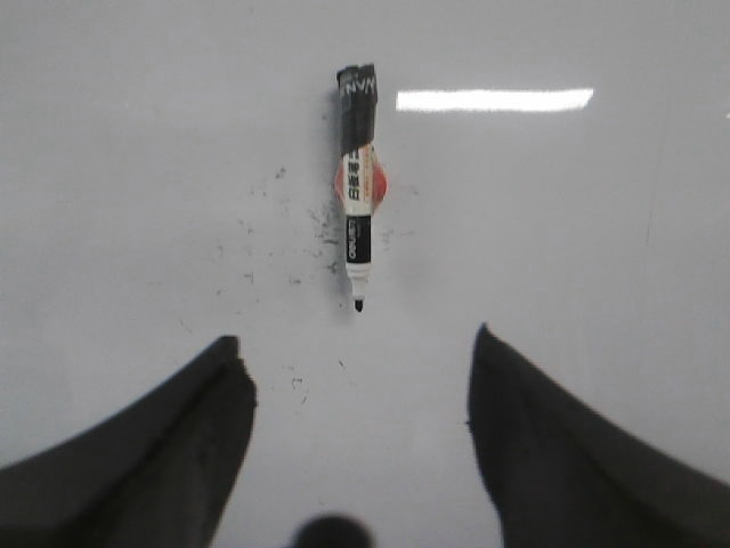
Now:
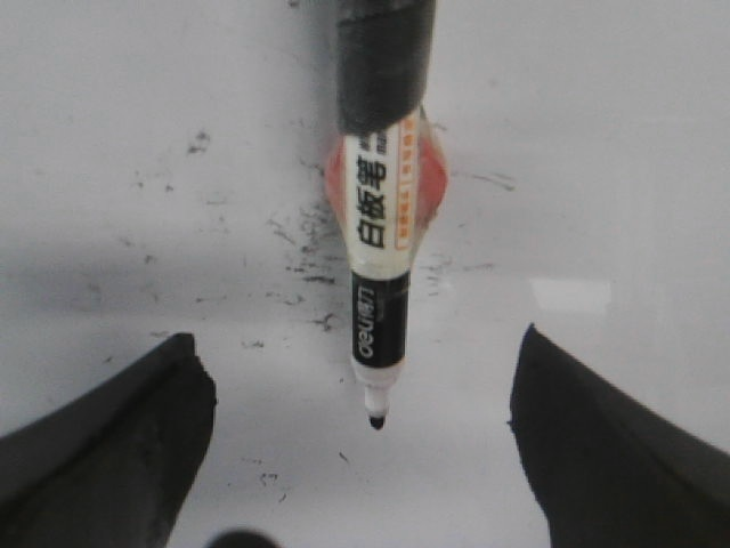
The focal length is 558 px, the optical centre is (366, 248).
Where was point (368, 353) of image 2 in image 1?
[353, 255]
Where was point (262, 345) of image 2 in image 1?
[300, 282]
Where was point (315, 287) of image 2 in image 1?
[328, 246]
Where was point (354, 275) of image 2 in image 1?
[347, 217]
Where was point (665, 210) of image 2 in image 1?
[484, 202]
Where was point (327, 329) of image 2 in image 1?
[334, 271]
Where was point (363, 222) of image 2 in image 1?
[350, 189]
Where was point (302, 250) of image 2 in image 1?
[322, 225]
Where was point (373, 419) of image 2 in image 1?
[356, 302]
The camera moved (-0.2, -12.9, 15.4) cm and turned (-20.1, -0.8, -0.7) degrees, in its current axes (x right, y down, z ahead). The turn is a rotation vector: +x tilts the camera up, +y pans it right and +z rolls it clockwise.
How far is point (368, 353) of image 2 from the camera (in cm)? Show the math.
Same point in image 1: (353, 255)
Lens distortion: small
Without the rotation = (353, 255) rotated by (20.1, 0.8, 0.7) degrees = (361, 52)
Disparity in y = 52 - 353 = -301 px
Pixels from centre = 52 - 248 = -196 px
Depth = (focal length * move down - pixels from centre * move ahead) / disparity = (558 * (-12.9) - (-196) * 15.4) / (-301) = (-7198.2 - (-3018.4)) / (-301) = -4179.8 / (-301) = 13.9 cm
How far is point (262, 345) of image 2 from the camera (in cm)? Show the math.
Same point in image 1: (300, 282)
Lens distortion: small
Without the rotation = (300, 282) rotated by (20.1, 0.8, 0.7) degrees = (306, 81)
Disparity in y = 81 - 345 = -264 px
Pixels from centre = 81 - 248 = -167 px
Depth = (focal length * move down - pixels from centre * move ahead) / disparity = (558 * (-12.9) - (-167) * 15.4) / (-264) = (-7198.2 - (-2571.8)) / (-264) = -4626.4 / (-264) = 17.5 cm
